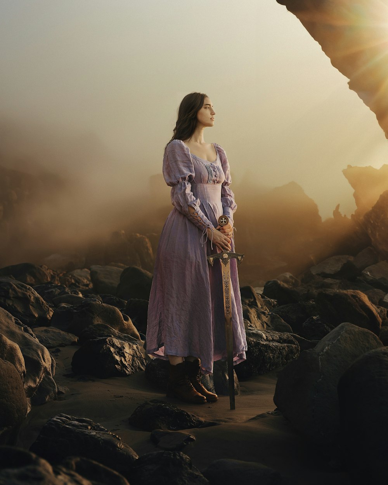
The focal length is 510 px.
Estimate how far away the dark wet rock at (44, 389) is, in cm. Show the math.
Endpoints: (50, 374), (32, 405)
Physical span ≈ 26.3 cm
Span in the image = √((50 − 32)² + (405 − 374)²) = 36 px
Distance from the camera = focal length × physical span ÷ span in the image = 510 × 26.3 ÷ 36 = 372.6 cm
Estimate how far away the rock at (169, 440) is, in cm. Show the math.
Endpoints: (150, 437), (195, 440)
Physical span ≈ 24.7 cm
Span in the image = √((195 − 150)² + (440 − 437)²) = 45 px
Distance from the camera = focal length × physical span ÷ span in the image = 510 × 24.7 ÷ 45 = 279.9 cm
